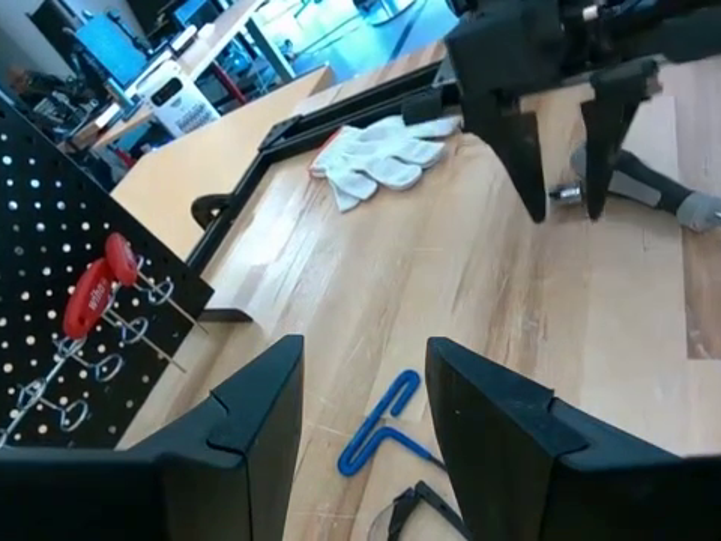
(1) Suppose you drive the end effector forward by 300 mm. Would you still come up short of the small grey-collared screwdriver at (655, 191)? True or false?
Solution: false
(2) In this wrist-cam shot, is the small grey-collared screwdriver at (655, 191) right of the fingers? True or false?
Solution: true
